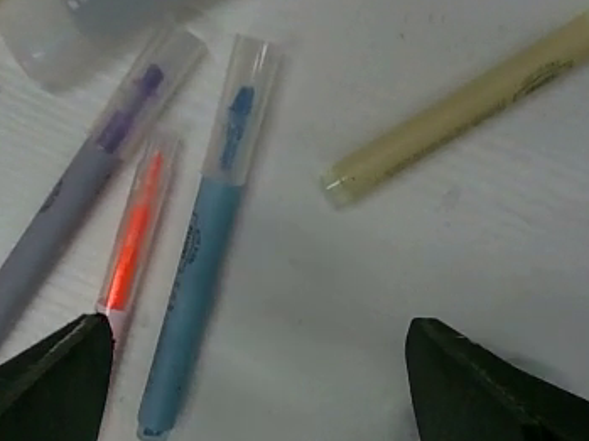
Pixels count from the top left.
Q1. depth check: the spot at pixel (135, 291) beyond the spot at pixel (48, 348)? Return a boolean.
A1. true

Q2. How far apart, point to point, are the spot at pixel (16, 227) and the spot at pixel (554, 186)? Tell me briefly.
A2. It comes to 152 mm.

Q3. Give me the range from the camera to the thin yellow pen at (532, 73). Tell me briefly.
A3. Roughly 177 mm.

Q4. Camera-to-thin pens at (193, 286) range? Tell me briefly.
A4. Maybe 185 mm.

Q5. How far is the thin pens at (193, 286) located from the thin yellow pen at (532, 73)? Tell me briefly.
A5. Estimated: 107 mm.

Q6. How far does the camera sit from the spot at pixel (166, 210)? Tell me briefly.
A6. Roughly 186 mm from the viewpoint.

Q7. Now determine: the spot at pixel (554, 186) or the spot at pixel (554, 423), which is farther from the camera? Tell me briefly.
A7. The spot at pixel (554, 186) is deeper.

